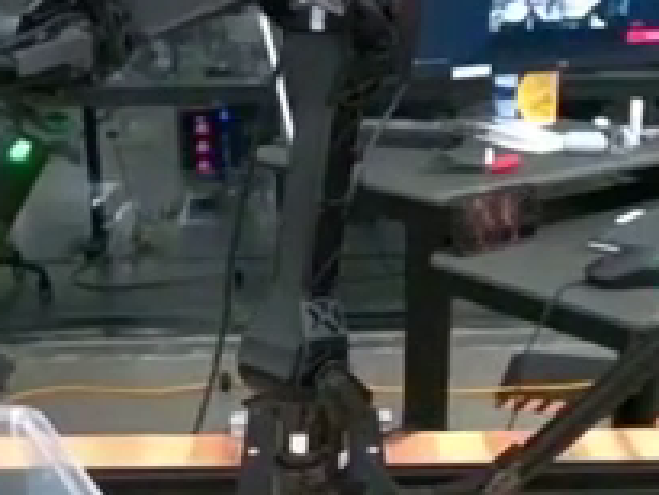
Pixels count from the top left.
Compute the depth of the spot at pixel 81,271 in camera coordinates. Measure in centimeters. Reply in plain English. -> In camera coordinates, the spot at pixel 81,271 has a depth of 374.2 centimeters.
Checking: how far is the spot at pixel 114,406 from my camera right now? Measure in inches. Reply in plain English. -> From the viewpoint of this photo, the spot at pixel 114,406 is 120.3 inches away.
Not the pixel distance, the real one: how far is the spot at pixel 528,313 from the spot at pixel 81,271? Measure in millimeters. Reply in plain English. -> Taking depth into account, the spot at pixel 528,313 and the spot at pixel 81,271 are 2758 millimeters apart.
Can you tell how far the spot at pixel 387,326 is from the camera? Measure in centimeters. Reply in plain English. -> From where the picture was taken, the spot at pixel 387,326 is about 315.5 centimeters away.
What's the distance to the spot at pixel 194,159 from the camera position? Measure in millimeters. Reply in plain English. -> Relative to the camera, the spot at pixel 194,159 sits at a depth of 3686 millimeters.
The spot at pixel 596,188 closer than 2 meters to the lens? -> Yes
